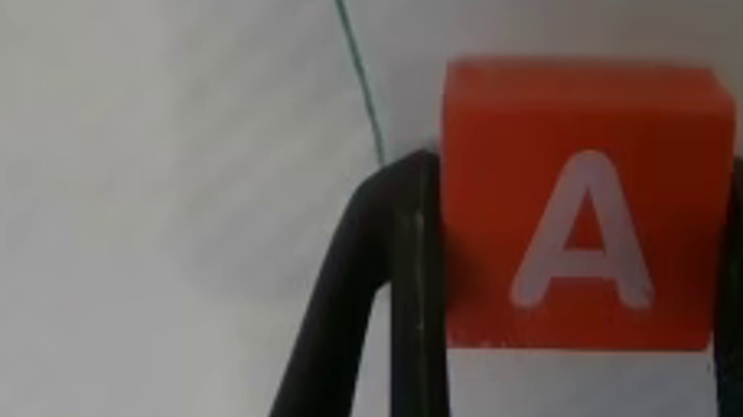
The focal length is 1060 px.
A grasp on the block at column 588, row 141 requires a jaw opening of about 3 centimeters.
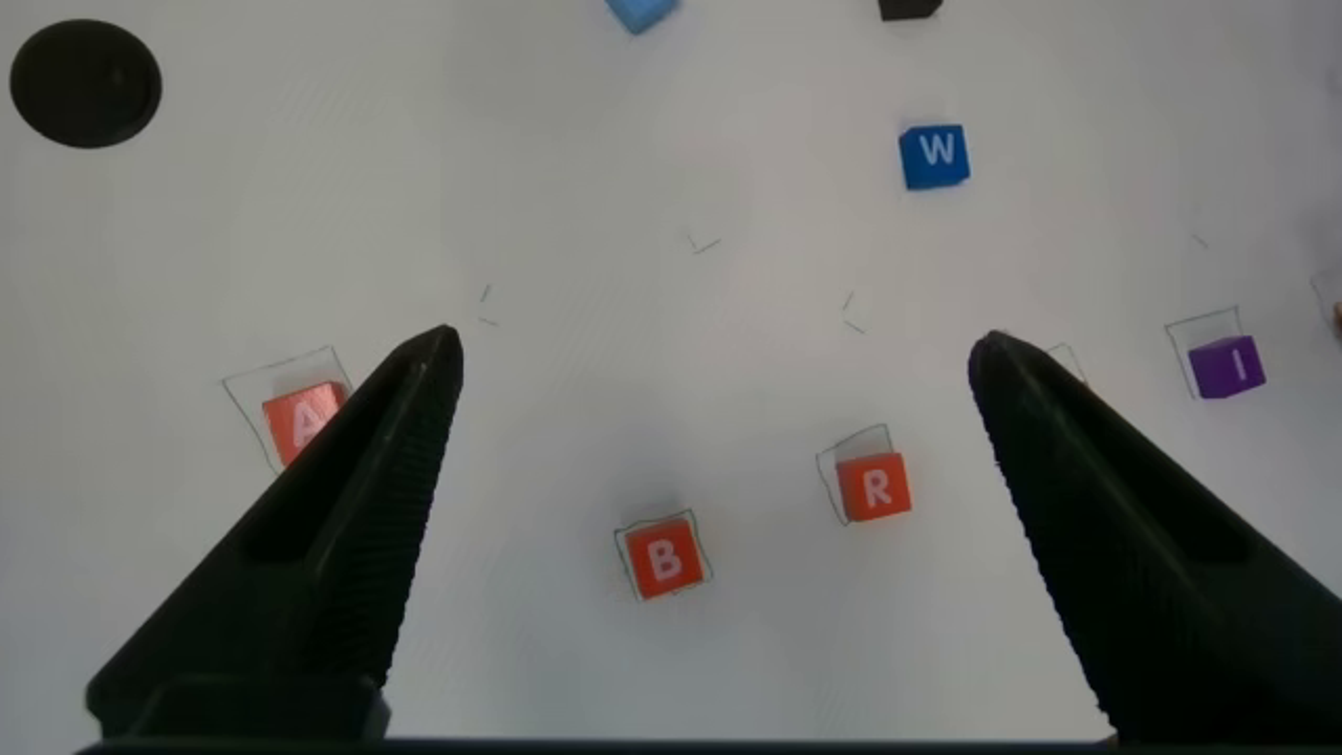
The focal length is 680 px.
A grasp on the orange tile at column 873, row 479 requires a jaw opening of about 3 centimeters.
